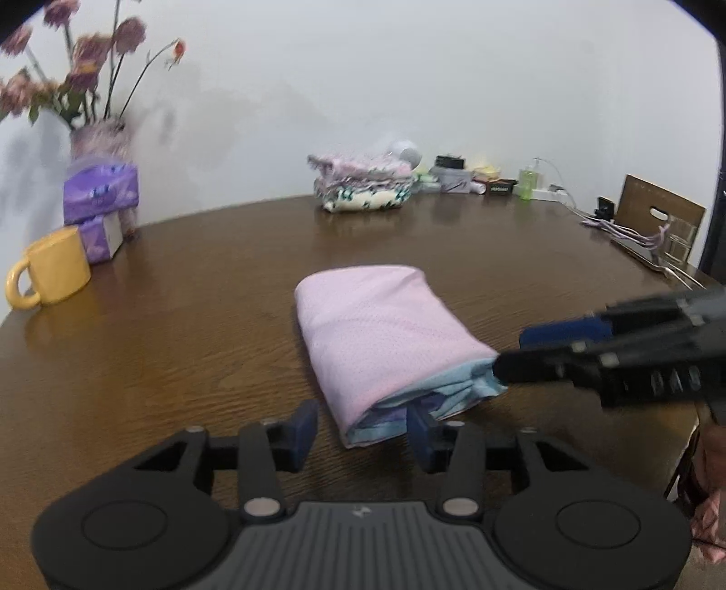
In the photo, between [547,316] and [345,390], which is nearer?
[345,390]

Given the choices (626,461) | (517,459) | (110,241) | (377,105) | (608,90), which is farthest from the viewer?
(608,90)

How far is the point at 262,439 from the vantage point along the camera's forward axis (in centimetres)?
9.1

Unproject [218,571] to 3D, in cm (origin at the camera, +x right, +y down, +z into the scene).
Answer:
(-2.3, 3.9, 4.0)

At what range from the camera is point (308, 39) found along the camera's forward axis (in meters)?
0.55

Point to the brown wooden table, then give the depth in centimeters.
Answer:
(181, 317), 28.3 centimeters

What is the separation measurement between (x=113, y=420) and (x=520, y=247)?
539 mm

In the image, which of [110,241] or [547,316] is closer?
[547,316]

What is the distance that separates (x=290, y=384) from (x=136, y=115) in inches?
27.56

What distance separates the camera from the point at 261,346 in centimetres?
25.1

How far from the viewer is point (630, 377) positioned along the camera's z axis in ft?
0.31

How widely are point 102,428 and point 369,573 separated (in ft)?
0.71

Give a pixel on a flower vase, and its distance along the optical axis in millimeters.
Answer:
[102, 140], 397 millimeters

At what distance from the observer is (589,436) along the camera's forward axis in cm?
17.6

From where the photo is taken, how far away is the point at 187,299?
31.2 cm

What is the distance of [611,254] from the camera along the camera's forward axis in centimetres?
50.6

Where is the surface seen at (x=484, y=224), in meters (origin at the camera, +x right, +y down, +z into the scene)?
(0.219, -0.188, 0.568)

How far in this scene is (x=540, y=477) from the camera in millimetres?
64

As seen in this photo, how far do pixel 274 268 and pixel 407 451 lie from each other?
272 mm

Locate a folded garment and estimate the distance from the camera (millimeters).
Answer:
(381,327), 187 millimeters

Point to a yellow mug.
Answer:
(54, 272)
